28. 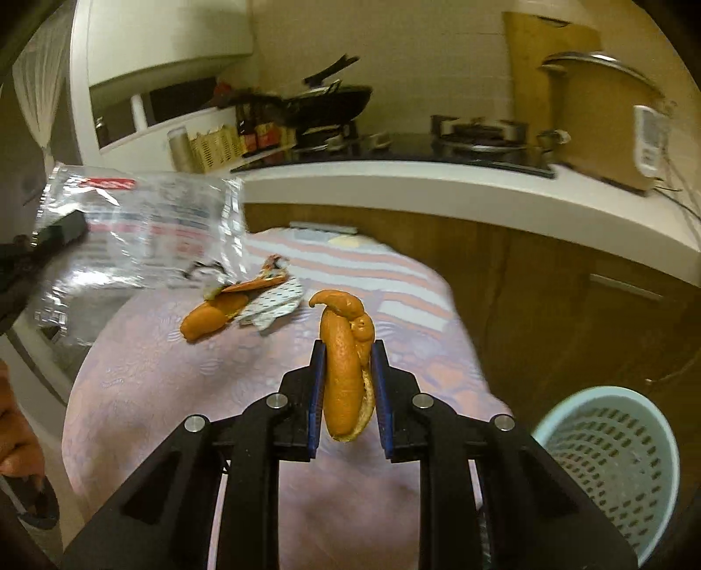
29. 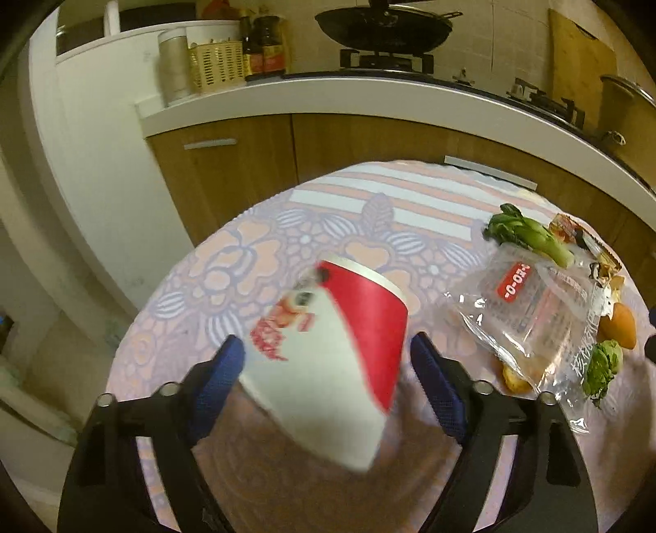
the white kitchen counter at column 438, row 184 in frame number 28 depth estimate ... 30.4 centimeters
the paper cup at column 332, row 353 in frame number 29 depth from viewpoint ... 9.8 centimeters
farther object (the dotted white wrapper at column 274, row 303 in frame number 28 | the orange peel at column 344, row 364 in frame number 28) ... the dotted white wrapper
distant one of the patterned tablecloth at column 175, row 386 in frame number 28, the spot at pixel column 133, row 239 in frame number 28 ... the patterned tablecloth at column 175, row 386 in frame number 28
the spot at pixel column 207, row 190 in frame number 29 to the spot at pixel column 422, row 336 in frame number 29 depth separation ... 38.6 centimeters
